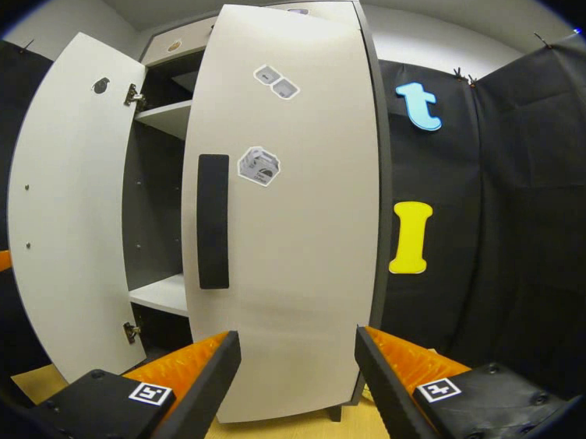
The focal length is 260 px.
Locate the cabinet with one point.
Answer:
(291,247)

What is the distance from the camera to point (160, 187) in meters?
0.544

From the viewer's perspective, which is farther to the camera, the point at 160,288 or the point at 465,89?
the point at 465,89

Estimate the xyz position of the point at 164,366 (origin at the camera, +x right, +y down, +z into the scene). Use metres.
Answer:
(-0.061, 0.079, 0.086)

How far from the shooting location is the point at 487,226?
78.9 centimetres

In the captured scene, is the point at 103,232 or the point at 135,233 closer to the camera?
the point at 103,232

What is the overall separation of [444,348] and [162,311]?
1173 mm

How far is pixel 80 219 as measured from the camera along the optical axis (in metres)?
0.319

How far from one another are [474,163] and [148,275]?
123.6 centimetres

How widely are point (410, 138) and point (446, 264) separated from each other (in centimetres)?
60.3

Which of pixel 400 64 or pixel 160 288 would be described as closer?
pixel 160 288

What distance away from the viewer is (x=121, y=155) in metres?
0.409

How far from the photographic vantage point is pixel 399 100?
2.911 ft

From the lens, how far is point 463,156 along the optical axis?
2.764 ft

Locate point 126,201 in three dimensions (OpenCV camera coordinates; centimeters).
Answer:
(-34.9, -4.4, 43.8)

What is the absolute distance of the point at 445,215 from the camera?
2.847 feet

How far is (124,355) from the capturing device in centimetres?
37.0

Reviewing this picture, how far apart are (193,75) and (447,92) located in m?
1.076
